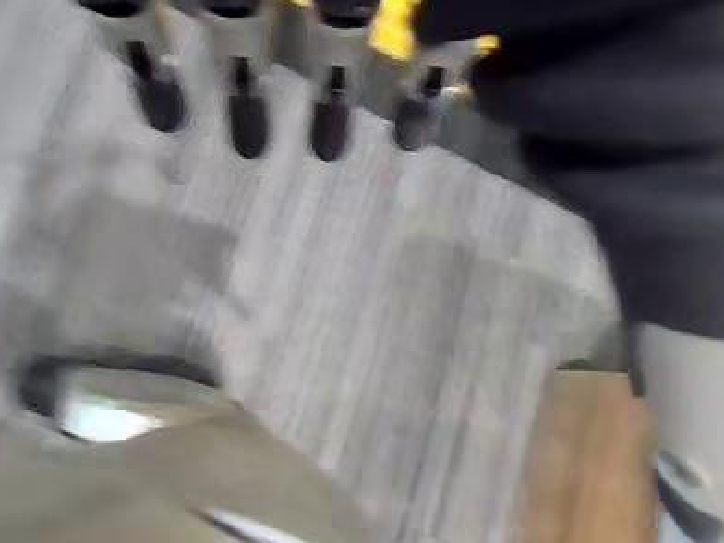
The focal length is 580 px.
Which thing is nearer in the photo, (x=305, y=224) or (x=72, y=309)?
(x=72, y=309)

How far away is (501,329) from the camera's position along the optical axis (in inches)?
30.45

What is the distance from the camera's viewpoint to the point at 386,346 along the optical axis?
698 millimetres

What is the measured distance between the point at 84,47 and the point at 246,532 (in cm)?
58.8

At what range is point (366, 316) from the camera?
2.273 ft

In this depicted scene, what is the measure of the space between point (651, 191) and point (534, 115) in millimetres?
16

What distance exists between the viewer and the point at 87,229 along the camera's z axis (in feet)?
1.84

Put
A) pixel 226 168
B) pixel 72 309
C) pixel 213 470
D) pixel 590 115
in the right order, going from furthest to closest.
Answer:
1. pixel 226 168
2. pixel 72 309
3. pixel 213 470
4. pixel 590 115

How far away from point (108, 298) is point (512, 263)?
512 millimetres

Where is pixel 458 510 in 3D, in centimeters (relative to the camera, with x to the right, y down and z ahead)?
(11.6, 29.1, 71.1)

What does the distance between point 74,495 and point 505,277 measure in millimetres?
699

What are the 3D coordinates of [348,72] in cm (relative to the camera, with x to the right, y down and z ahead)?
(-0.5, -6.3, 18.6)

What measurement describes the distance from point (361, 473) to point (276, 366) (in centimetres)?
16.2

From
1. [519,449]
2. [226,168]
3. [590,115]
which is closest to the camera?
[590,115]

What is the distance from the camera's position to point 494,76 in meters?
0.07

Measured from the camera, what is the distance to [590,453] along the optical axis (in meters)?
0.69

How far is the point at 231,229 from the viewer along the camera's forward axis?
62.9cm

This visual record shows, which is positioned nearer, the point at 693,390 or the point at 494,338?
the point at 693,390

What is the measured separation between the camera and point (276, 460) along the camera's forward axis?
25.7 centimetres

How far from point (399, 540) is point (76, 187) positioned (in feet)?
1.75

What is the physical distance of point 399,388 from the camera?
698mm

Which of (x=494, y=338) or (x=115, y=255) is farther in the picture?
(x=494, y=338)

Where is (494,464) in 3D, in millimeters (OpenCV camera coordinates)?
(163, 242, 740)
